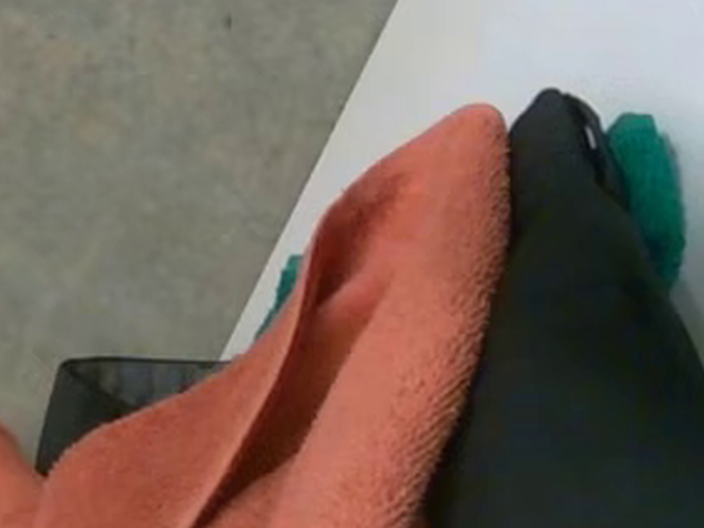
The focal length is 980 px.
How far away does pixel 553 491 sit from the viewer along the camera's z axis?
240 mm

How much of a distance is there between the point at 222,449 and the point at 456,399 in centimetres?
11.8

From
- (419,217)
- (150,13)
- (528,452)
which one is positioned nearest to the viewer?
(528,452)

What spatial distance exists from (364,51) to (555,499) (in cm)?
48.5

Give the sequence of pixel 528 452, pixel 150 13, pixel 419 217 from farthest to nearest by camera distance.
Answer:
pixel 150 13 → pixel 419 217 → pixel 528 452

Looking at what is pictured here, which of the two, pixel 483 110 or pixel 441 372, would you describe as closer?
pixel 441 372

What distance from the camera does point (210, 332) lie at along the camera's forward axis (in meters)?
0.714

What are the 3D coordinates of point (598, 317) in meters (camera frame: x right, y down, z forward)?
(0.063, 0.014, 0.264)

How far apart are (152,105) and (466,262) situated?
40.0 cm

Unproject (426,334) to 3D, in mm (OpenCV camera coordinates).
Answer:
(21, 20, 293)

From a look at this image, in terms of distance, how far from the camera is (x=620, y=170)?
0.316 metres

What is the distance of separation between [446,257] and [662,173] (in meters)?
0.071

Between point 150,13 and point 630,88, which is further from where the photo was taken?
point 150,13

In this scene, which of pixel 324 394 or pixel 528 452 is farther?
pixel 324 394

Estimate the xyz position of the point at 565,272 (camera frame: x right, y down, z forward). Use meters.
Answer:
(0.059, 0.002, 0.283)

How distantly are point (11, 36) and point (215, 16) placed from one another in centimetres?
13.6

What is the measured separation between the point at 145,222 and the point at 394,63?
0.673 ft

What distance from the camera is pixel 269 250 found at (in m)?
0.706

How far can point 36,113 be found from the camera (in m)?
0.633

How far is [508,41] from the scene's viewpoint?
1.549 ft

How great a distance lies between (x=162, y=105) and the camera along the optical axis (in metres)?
0.654

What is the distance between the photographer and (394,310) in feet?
1.050

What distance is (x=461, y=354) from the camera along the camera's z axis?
0.282 metres
